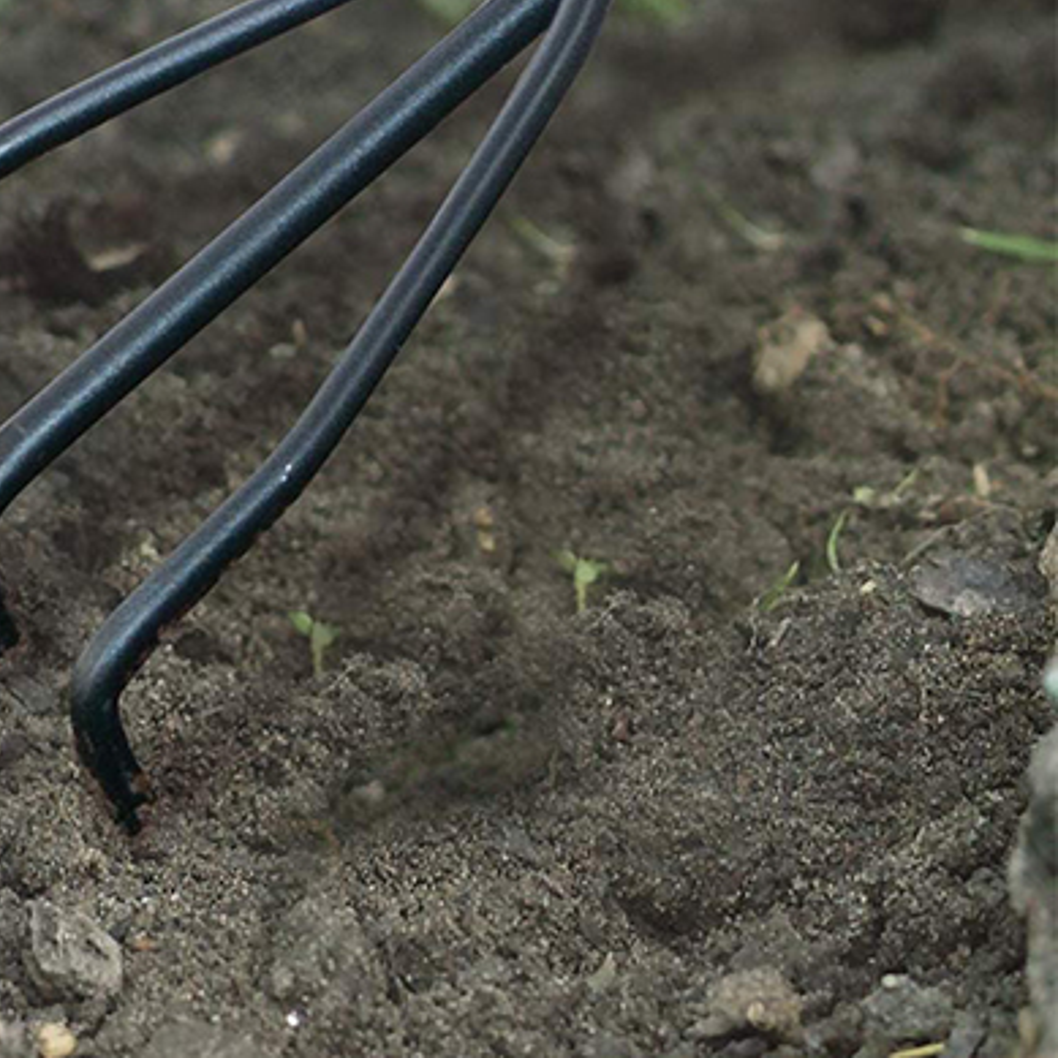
The estimated depth of the small pebble in soil at (975, 586) from the camera is 546 mm.
Taking depth into account, the black metal rake head at (270, 224) and the small pebble in soil at (975, 586) are 130 mm apart.
The estimated length of the small pebble in soil at (975, 586) is 20 mm.
